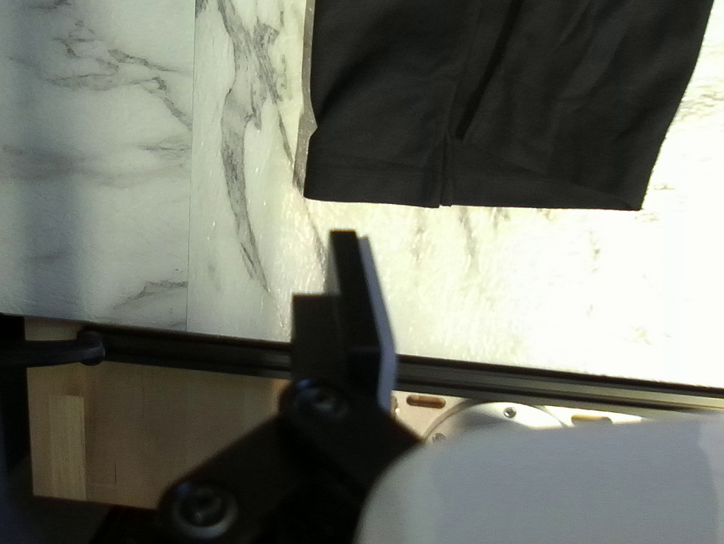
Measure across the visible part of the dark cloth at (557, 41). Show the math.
Physical span ≈ 24.3 cm
Opposite edges: (312, 38), (700, 44)
Span in the image = √((700 - 312)² + (44 - 38)²) = 388 px
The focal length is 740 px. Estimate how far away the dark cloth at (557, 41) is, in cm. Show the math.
Depth = focal length · physical span / span in the image = 740 · 24.3 / 388 = 46.3 cm
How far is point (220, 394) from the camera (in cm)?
58.4
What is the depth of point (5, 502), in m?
0.656
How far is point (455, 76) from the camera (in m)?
0.479
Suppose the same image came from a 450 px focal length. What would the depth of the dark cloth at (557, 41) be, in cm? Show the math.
Depth = focal length · physical span / span in the image = 450 · 24.3 / 388 = 28.2 cm
